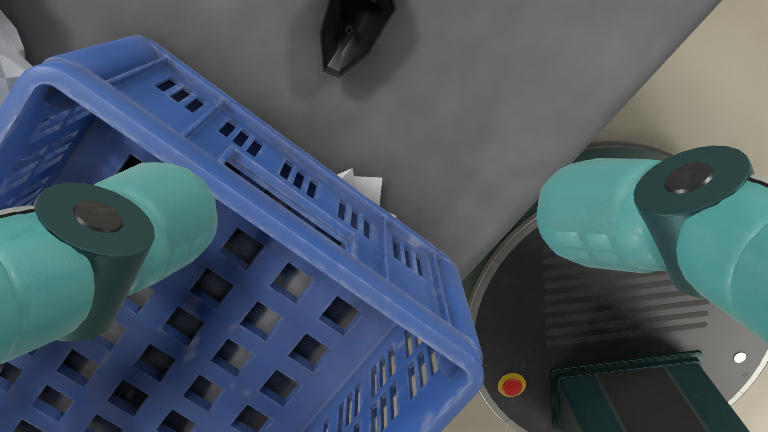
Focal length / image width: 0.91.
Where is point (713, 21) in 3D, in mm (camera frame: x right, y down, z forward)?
(564, -333, 1203)

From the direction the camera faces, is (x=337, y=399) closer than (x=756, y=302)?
No

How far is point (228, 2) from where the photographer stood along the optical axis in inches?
19.65

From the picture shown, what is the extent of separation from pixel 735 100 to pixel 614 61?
870 mm

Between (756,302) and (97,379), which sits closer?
(756,302)

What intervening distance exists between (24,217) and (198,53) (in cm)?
44.5

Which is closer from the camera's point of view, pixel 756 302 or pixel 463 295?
pixel 756 302

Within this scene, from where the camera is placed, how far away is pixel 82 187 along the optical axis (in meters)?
0.105

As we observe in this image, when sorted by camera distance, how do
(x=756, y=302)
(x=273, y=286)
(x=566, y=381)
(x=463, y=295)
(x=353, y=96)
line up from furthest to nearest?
(x=566, y=381) → (x=273, y=286) → (x=353, y=96) → (x=463, y=295) → (x=756, y=302)

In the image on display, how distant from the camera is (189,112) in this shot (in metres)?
0.445

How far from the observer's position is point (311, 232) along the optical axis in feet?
1.295

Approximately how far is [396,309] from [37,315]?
0.313 meters

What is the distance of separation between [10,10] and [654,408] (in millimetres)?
993

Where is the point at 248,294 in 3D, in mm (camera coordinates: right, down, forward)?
(-108, 63, 562)

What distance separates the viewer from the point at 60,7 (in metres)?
0.496

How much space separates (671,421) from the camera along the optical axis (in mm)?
1045

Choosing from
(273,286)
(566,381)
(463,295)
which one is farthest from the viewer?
(566,381)

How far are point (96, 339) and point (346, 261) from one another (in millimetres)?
293

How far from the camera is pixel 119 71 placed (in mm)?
415

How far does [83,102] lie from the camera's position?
0.353 meters

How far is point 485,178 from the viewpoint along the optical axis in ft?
1.840

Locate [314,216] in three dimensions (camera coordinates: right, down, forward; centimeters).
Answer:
(-4.4, 0.0, 44.0)

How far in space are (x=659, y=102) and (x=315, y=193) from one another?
0.958 meters
